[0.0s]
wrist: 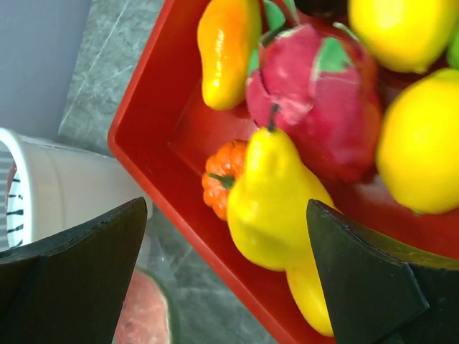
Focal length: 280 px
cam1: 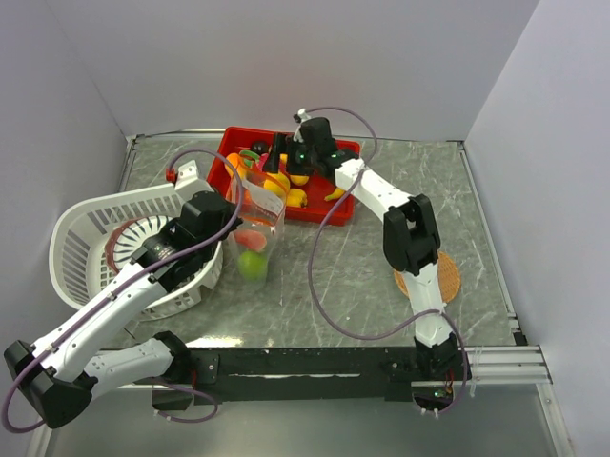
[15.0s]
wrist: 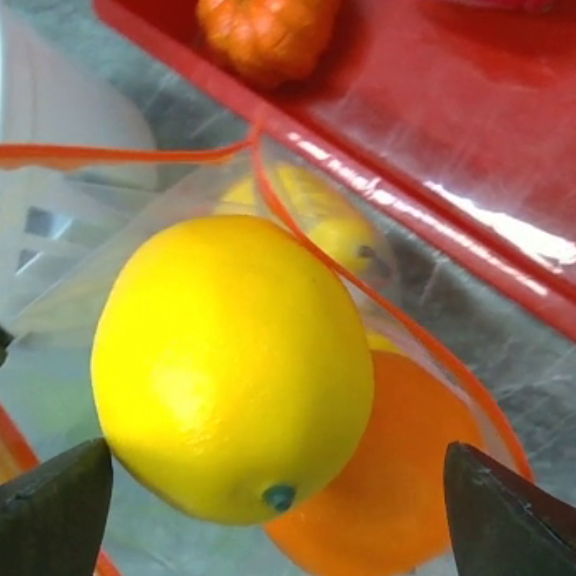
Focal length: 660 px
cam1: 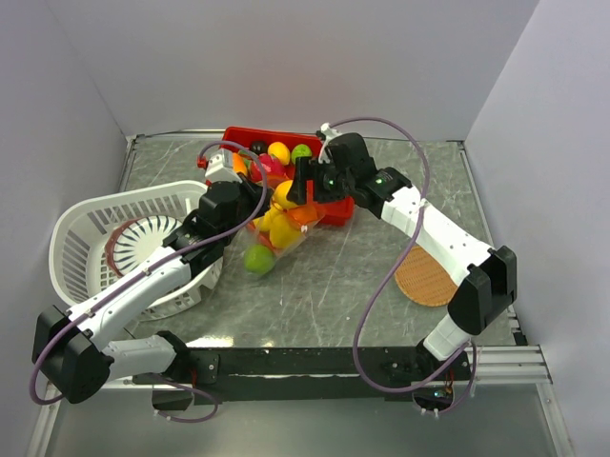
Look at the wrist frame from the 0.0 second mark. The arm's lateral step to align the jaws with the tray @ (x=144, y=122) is 9.9 centimetres to the left.
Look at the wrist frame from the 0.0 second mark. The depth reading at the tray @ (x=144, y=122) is 31.8 centimetres.
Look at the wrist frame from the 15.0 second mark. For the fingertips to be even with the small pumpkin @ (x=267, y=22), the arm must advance 28.9 centimetres.
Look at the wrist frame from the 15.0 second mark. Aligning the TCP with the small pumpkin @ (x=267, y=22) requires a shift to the left.
